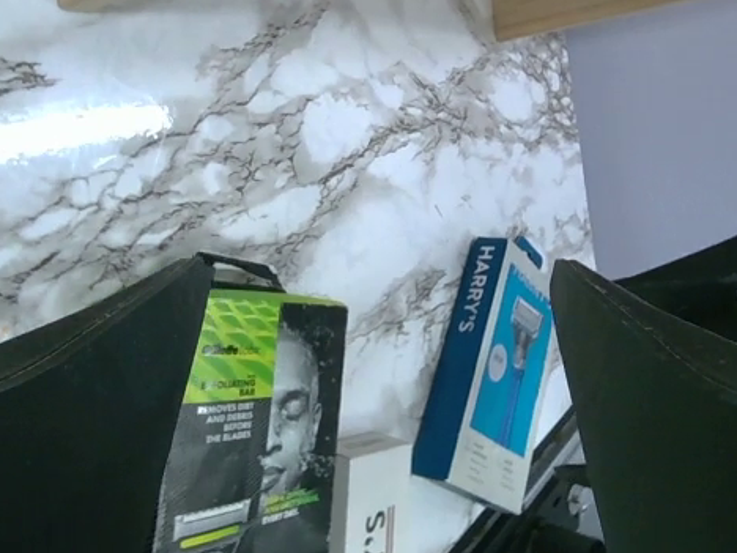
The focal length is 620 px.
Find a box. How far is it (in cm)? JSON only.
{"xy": [479, 426], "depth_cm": 44.9}
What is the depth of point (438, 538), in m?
0.462
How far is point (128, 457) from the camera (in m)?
0.109
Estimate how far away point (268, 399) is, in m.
0.278
